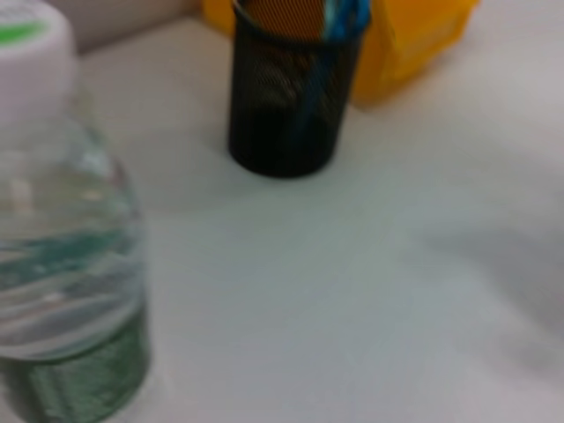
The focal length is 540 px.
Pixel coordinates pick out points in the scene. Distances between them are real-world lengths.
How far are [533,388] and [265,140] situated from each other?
0.688ft

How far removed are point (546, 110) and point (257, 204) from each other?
0.978 ft

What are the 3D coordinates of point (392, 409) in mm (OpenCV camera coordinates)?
(55, 93, 256)

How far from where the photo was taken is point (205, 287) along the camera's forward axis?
11.82 inches

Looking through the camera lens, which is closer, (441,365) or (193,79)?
(441,365)

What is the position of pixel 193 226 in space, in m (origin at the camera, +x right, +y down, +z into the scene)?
(-0.052, 0.008, 0.336)

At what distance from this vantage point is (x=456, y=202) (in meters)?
0.378

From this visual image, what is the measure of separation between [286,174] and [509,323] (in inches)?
6.59

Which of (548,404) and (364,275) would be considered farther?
(364,275)

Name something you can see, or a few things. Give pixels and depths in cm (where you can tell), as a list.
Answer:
- pen holder (287,98): 33.3 cm
- bottle (62,265)

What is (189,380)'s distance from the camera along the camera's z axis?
0.847 feet

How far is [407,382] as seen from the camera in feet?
0.878

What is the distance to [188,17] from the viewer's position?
1.705 feet

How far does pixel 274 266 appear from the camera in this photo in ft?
1.039

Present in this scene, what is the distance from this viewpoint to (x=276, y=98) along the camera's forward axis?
1.092 ft

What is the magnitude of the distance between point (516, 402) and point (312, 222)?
0.153m

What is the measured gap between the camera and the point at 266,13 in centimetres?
35.1
